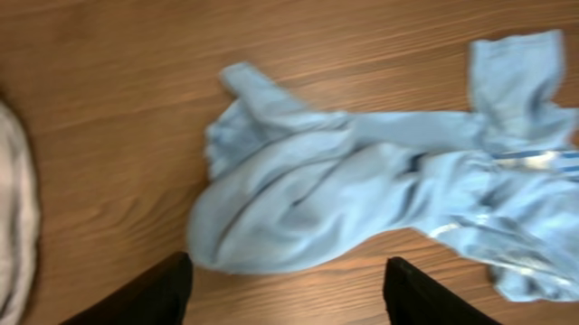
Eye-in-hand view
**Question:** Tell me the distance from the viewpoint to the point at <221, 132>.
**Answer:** roughly 12.4 in

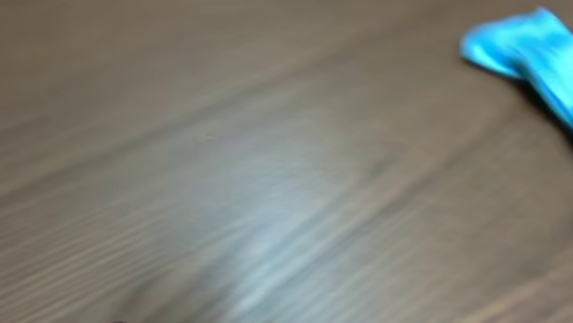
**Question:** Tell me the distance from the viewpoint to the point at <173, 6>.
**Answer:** roughly 13.9 in

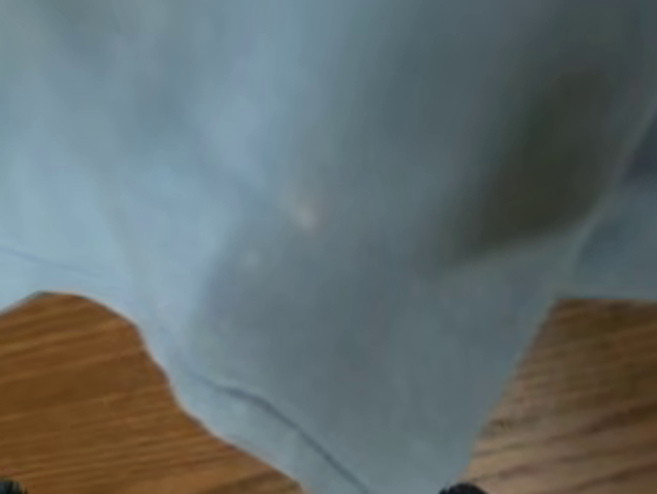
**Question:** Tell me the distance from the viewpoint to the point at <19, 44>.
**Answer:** roughly 6.0 in

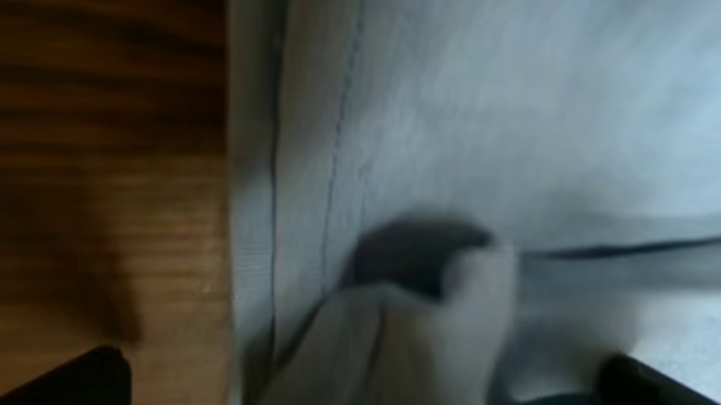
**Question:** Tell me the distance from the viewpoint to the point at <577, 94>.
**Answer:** roughly 3.6 in

